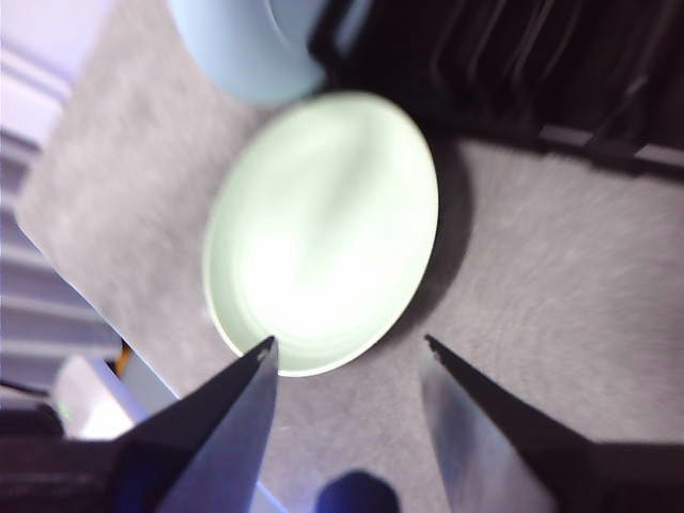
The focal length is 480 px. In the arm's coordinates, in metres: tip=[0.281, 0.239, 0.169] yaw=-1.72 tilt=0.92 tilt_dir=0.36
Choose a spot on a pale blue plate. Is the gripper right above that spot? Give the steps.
Pale blue plate: at (246, 48)
Going straight down, the gripper lands at: (504, 403)
Gap right in the picture ≈ -0.099 m
Gap up in the picture ≈ 0.197 m
Picture right, in the arm's axes = (cos(yaw), sin(yaw)) = (cos(-1.72), sin(-1.72)) = (-0.149, -0.989)
Picture up, in the arm's axes = (-sin(yaw), cos(yaw)) = (0.989, -0.149)
Move = gap right × picture right + gap up × picture up = -0.099 × (-0.149, -0.989) + 0.197 × (0.989, -0.149) = (0.210, 0.069) m
Target = tip + move = (0.281, 0.239) + (0.210, 0.069) = (0.491, 0.308) m
Length of the move = √(0.210² + 0.069²) = 0.221 m
Lined up (within 0.02 m)? 0.221 ≥ 0.02, so no
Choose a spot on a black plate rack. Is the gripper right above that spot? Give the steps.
Black plate rack: at (514, 64)
Going straight down, the gripper lands at: (504, 403)
Gap right in the picture ≈ 0.042 m
Gap up in the picture ≈ 0.143 m
Picture right, in the arm's axes = (cos(yaw), sin(yaw)) = (cos(-1.72), sin(-1.72)) = (-0.149, -0.989)
Picture up, in the arm's axes = (-sin(yaw), cos(yaw)) = (0.989, -0.149)
Move = gap right × picture right + gap up × picture up = 0.042 × (-0.149, -0.989) + 0.143 × (0.989, -0.149) = (0.135, -0.063) m
Target = tip + move = (0.281, 0.239) + (0.135, -0.063) = (0.416, 0.176) m
Length of the move = √(0.135² + (-0.063)²) = 0.149 m
Lined up (within 0.02 m)? 0.149 ≥ 0.02, so no
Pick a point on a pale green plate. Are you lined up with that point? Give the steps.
Pale green plate: at (321, 230)
Going straight down, the gripper lands at: (504, 403)
Gap right in the picture ≈ -0.118 m
Gap up in the picture ≈ 0.127 m
Picture right, in the arm's axes = (cos(yaw), sin(yaw)) = (cos(-1.72), sin(-1.72)) = (-0.149, -0.989)
Picture up, in the arm's axes = (-sin(yaw), cos(yaw)) = (0.989, -0.149)
Move = gap right × picture right + gap up × picture up = -0.118 × (-0.149, -0.989) + 0.127 × (0.989, -0.149) = (0.143, 0.098) m
Target = tip + move = (0.281, 0.239) + (0.143, 0.098) = (0.424, 0.337) m
Length of the move = √(0.143² + 0.098²) = 0.173 m
Lined up (within 0.02 m)? 0.173 ≥ 0.02, so no
